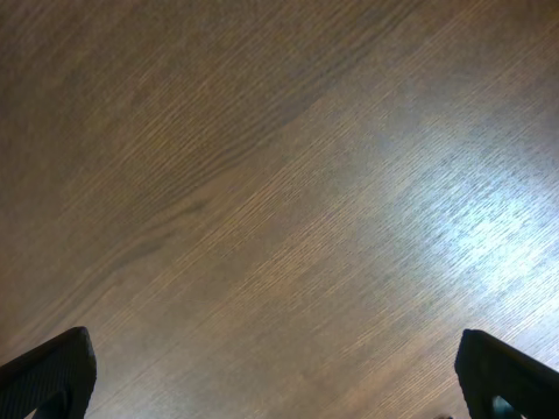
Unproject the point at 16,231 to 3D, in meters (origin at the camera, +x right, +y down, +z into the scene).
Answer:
(-0.206, 0.017, 0.293)

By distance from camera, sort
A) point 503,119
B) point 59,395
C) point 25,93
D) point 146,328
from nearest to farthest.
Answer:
point 59,395 < point 25,93 < point 503,119 < point 146,328

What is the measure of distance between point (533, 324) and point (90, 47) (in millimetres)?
435

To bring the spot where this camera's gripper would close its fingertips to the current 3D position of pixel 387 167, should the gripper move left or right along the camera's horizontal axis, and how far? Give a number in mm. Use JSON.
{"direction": "right", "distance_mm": 85}

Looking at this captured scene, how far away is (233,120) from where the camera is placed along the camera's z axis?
0.280 meters

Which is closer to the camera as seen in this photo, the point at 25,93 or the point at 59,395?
the point at 59,395

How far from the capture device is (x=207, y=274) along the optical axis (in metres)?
0.312

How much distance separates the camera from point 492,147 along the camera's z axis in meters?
0.298

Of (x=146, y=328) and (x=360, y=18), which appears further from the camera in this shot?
(x=146, y=328)

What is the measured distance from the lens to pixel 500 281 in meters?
0.331

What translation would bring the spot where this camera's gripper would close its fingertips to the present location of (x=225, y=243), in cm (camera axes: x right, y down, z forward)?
(-4.3, -0.7, 21.1)

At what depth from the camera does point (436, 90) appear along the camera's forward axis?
28.3cm

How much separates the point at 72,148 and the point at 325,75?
0.639 ft

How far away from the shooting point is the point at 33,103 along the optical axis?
26.9 cm

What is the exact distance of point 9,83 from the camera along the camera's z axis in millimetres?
264

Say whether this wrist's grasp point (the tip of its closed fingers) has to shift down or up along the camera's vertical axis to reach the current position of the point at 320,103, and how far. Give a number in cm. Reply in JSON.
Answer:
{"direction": "up", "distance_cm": 11.4}

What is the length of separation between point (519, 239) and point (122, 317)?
1.130ft

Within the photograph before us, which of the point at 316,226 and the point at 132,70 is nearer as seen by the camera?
the point at 132,70

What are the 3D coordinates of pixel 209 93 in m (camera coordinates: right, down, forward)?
(-0.051, -0.084, 0.274)

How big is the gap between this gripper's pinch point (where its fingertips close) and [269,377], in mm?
275

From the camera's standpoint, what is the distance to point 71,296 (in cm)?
31.0

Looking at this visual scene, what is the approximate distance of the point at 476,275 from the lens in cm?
32.8

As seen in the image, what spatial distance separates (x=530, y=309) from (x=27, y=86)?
451mm

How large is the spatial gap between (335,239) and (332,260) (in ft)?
0.061

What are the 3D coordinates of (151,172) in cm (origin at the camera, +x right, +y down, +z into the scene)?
(-9.7, -2.8, 28.7)

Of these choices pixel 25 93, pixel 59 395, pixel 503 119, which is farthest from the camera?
pixel 503 119

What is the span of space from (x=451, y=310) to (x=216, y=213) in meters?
0.224
